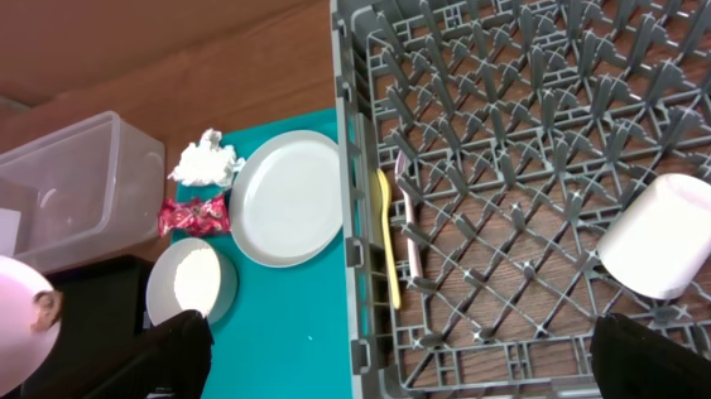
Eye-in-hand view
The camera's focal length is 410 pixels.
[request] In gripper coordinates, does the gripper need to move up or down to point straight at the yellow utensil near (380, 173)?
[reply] It's down in the gripper's frame.
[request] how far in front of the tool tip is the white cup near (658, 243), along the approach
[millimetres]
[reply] Roughly 202 mm.
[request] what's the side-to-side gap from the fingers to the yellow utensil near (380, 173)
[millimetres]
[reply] 26 mm left or so.
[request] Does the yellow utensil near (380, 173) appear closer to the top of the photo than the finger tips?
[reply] Yes.
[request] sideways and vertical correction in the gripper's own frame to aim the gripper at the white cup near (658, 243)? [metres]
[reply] It's 0.202 m right and 0.105 m down.
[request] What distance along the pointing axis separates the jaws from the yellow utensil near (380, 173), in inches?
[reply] Still 14.5 in.
